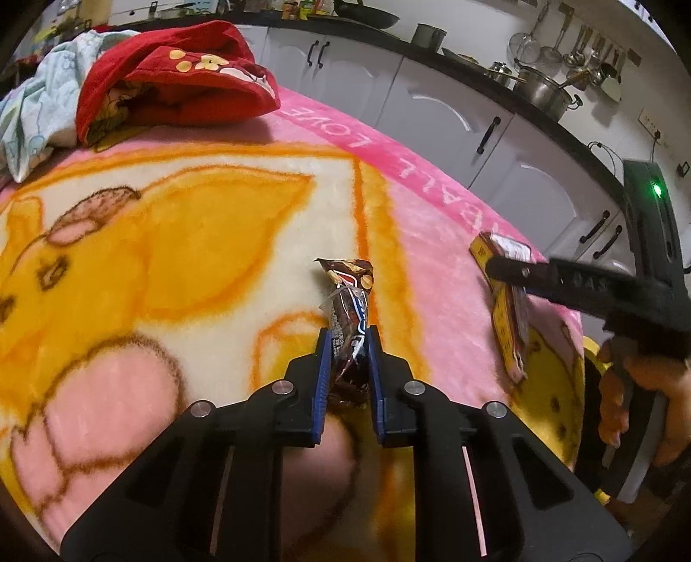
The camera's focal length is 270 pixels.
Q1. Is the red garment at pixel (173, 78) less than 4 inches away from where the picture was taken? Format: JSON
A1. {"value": false}

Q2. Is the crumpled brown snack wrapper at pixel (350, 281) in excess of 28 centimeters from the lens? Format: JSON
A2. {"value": false}

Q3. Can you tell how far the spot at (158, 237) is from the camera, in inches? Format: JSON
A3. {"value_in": 5.0}

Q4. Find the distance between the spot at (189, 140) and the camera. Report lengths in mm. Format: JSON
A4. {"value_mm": 196}

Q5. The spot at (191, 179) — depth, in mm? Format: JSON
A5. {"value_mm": 165}

